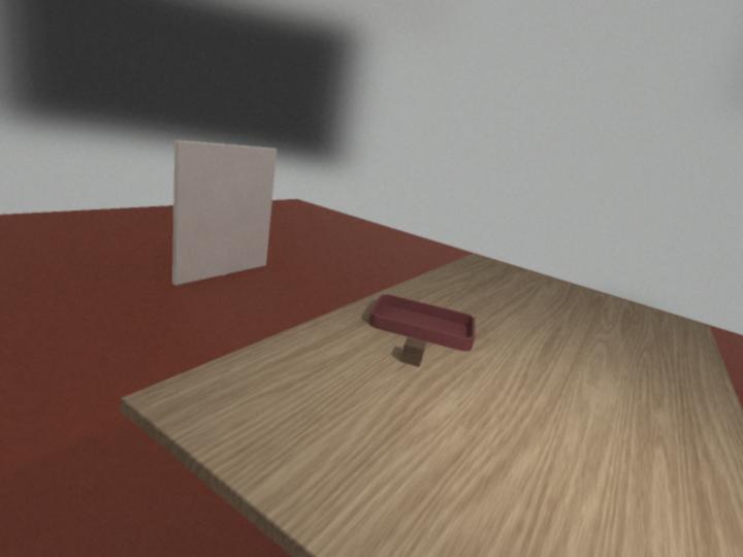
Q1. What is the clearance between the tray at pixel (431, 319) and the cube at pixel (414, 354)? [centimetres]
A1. 9.1cm.

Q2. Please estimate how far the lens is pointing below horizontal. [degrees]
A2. 19°.

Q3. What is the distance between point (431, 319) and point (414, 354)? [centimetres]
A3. 28.7cm.

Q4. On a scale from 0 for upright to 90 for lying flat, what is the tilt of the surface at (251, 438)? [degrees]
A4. 90°.

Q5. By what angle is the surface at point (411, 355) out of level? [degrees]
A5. 90°.

